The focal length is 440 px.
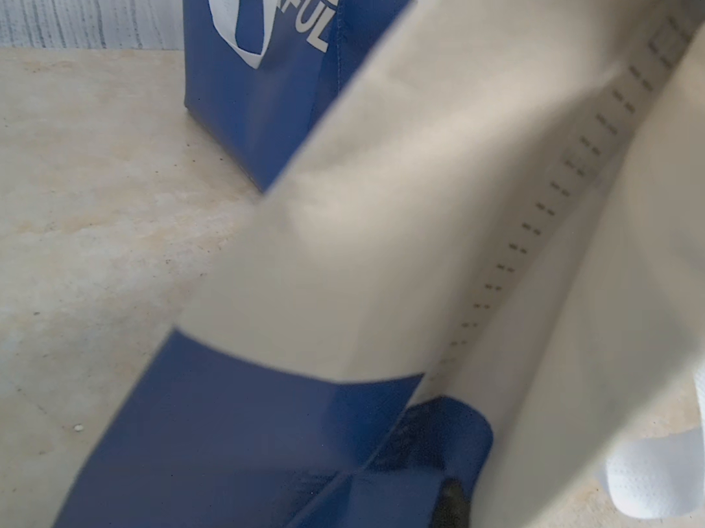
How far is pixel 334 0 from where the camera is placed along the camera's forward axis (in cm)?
28.7

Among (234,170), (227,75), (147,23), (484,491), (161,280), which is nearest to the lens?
(484,491)

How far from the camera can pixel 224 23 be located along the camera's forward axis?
35.3 cm

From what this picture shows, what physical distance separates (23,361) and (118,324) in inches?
1.73

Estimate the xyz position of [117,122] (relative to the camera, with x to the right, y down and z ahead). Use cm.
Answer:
(-19.4, -11.6, 43.5)

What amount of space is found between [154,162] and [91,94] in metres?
0.098

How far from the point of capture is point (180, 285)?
0.339 m

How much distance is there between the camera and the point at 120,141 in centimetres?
42.1

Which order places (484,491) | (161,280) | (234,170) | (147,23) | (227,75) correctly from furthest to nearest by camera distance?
(147,23) → (234,170) → (227,75) → (161,280) → (484,491)

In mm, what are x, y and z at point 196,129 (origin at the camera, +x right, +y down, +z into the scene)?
(-138, -119, 455)

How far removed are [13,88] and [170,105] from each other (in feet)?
0.354

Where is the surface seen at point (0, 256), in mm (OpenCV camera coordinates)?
(-206, -6, 329)

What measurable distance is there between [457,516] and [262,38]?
0.333 m

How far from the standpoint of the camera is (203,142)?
1.453 feet

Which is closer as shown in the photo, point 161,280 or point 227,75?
point 161,280

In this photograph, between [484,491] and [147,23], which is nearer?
[484,491]

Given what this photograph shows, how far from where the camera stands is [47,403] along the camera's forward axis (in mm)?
277

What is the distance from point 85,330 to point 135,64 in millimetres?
301

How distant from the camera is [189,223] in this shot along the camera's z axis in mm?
377

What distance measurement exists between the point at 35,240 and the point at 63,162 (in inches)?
3.02

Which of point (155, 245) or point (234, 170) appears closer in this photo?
point (155, 245)

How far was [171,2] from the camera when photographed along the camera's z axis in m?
0.533

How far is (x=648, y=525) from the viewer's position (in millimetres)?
283
